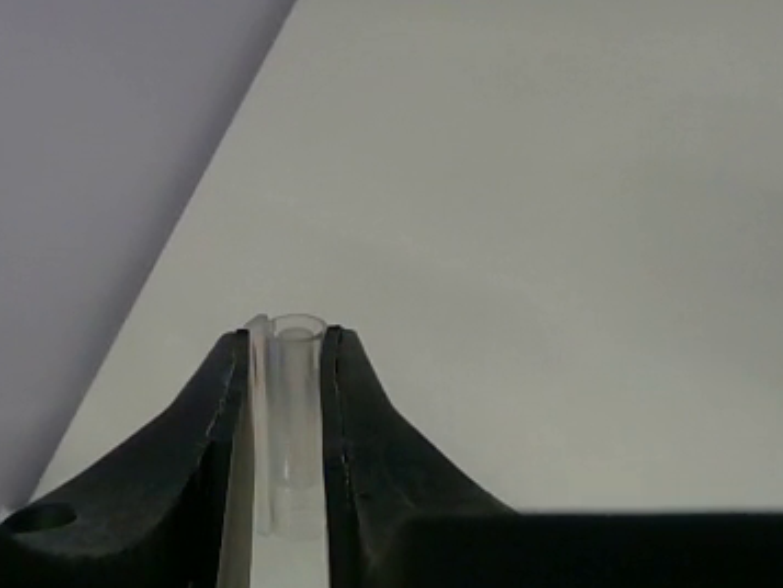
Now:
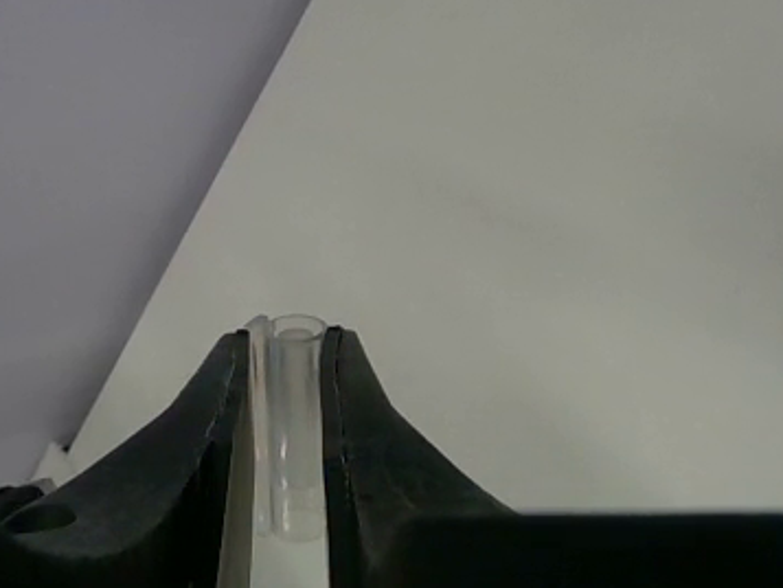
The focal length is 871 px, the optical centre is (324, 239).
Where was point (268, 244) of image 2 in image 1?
[215, 320]
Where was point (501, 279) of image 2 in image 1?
[441, 346]
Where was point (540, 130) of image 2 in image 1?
[472, 205]
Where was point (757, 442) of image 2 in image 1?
[683, 486]
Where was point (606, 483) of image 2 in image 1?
hidden
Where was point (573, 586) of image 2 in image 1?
on the gripper
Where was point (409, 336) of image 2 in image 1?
hidden
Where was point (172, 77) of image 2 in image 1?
[117, 161]
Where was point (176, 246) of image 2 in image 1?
[122, 326]
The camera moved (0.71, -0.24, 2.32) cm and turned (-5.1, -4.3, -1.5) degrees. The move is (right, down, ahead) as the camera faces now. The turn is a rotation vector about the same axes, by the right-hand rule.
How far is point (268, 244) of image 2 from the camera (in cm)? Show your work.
Same point in image 1: (215, 320)
Lens distortion: small
Corrected for the turn = (215, 320) rotated by (5.1, 4.3, 1.5) degrees = (280, 240)
Shift in x = 280 − 268 = 12 px
Pixels from centre = 280 − 324 = -44 px
Depth = (focal length × move right − pixels from centre × move ahead) ÷ shift = (871 × 0.71 − (-44) × 2.32) ÷ 12 = (618.41 − (-102.08)) ÷ 12 = 720.49 ÷ 12 = 60.0 cm
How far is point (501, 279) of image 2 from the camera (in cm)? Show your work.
Same point in image 1: (441, 346)
Lens distortion: small
Corrected for the turn = (441, 346) rotated by (5.1, 4.3, 1.5) degrees = (505, 273)
Shift in y = 273 − 279 = -6 px, too small to triangulate
Depth ≈ 44.1 cm
